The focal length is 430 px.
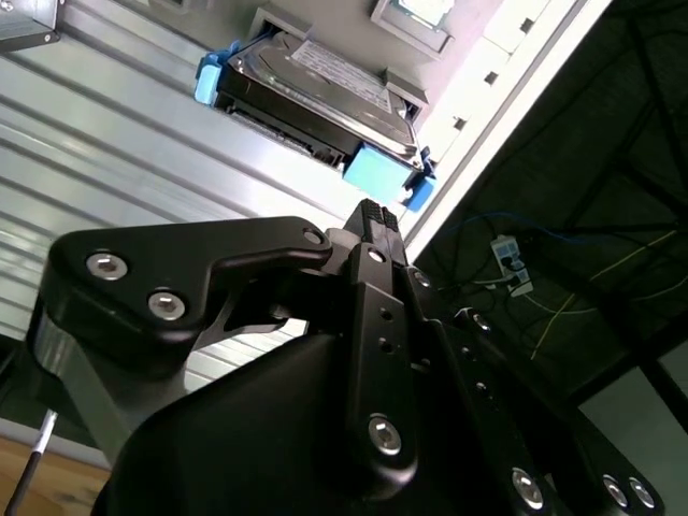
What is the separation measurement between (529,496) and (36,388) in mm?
91

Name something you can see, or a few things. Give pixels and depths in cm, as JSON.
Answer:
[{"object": "disk", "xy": [323, 84], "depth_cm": 21.1}]

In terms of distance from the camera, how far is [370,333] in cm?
8.5

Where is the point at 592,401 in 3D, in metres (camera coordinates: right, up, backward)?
(0.984, -0.573, -1.655)

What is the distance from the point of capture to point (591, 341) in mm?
1532

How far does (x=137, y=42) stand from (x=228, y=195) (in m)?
0.136

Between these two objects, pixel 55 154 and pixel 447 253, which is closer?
pixel 55 154

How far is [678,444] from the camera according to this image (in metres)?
1.327

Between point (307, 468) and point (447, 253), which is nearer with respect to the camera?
point (307, 468)

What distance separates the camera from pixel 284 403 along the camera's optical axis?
2.78 inches

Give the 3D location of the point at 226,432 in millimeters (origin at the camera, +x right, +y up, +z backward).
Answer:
(-17, -26, -61)

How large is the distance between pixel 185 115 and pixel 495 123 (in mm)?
251

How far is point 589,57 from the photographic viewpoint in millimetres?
1043

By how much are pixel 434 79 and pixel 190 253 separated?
0.280 metres

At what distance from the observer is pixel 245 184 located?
0.378m

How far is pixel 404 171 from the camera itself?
19.5 centimetres

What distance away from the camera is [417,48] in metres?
0.294

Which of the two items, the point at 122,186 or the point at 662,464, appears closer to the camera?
the point at 122,186
